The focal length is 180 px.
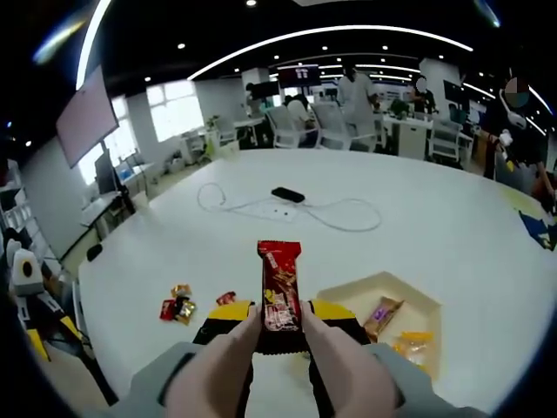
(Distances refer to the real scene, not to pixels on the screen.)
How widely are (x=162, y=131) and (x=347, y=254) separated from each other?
5.370 meters

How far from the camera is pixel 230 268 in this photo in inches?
13.69

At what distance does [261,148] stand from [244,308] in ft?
12.160

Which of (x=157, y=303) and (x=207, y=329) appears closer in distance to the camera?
(x=207, y=329)

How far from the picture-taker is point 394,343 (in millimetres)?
162

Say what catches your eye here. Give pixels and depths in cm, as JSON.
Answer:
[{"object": "red-brown candy bar", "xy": [280, 286], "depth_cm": 11.6}, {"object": "beige shallow container", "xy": [350, 294], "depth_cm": 24.6}]

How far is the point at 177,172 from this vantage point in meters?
4.119

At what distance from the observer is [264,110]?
11.699ft

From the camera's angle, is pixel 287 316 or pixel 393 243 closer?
pixel 287 316

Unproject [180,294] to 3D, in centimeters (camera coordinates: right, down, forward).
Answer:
(-19.2, 15.0, 29.0)

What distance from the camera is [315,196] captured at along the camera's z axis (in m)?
0.524

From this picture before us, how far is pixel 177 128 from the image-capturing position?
13.673ft

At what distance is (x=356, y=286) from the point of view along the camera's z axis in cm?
24.6

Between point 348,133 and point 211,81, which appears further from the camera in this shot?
point 211,81

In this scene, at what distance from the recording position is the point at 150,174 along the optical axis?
3.715 metres

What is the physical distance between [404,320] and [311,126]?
82.89 inches

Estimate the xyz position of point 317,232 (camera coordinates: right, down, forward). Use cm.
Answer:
(7.8, 3.7, 39.6)

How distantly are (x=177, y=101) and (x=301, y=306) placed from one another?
588.4cm
